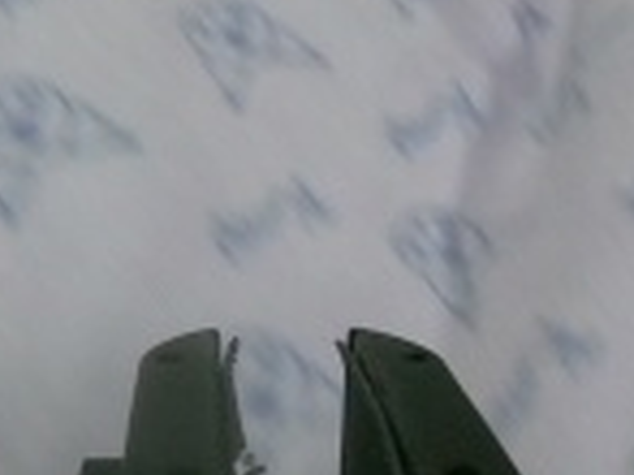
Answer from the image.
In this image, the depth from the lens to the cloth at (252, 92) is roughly 7.4 in.
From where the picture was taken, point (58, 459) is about 4.7 in away.
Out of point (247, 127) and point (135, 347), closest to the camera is point (135, 347).
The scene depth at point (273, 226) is 6.8 in.
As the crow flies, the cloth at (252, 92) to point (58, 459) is 3.6 in.
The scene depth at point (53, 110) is 6.4 in.
